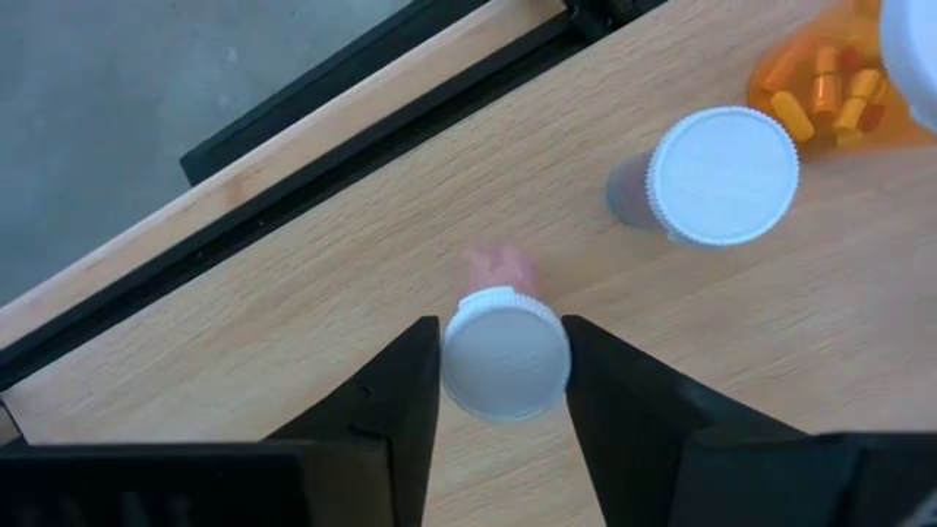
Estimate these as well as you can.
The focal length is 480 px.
Q: Suppose the wider white cap located at (723, 174) is to be moved into the white-capped bottle located at (504, 353)'s column of the photo. Is the needed shift toward the right?
A: no
Q: Moving the center of a region of interest from the wider white cap located at (723, 174) over to the white-capped bottle located at (504, 353), is the horizontal move to the left or right?
A: left
